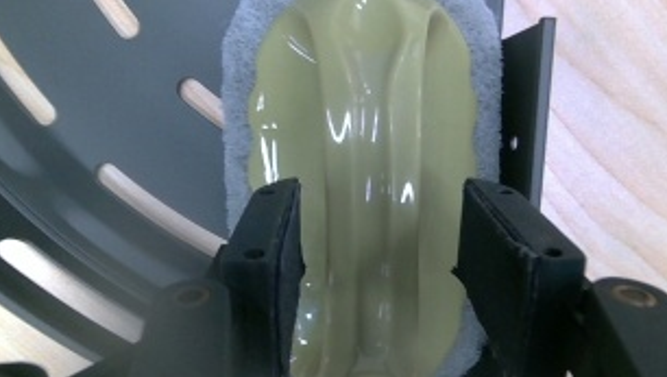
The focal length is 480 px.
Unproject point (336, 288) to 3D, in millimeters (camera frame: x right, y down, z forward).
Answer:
(1, 21, 101)

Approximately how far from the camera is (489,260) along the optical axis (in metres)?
0.085

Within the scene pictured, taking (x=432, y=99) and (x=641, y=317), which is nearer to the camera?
(x=641, y=317)

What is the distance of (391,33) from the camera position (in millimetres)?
98

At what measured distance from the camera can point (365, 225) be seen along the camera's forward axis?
99 mm

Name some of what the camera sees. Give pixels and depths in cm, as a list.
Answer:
- glossy yellow-green handle [369,136]: 9.7 cm

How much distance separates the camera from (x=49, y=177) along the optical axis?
16.0cm

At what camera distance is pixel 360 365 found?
10.2cm

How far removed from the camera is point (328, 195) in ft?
0.330

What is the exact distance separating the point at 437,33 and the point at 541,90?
0.110 ft

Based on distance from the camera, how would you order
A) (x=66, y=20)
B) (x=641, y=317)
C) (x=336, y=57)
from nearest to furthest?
1. (x=641, y=317)
2. (x=336, y=57)
3. (x=66, y=20)

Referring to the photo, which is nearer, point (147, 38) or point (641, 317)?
point (641, 317)

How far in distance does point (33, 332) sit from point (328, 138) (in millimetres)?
144

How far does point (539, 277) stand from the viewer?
0.232ft

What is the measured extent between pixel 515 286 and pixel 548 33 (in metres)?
0.071

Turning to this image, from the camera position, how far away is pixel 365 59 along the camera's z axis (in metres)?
0.097

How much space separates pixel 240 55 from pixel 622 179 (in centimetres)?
13.2

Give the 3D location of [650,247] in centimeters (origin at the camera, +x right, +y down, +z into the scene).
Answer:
(11.1, 2.1, 16.4)
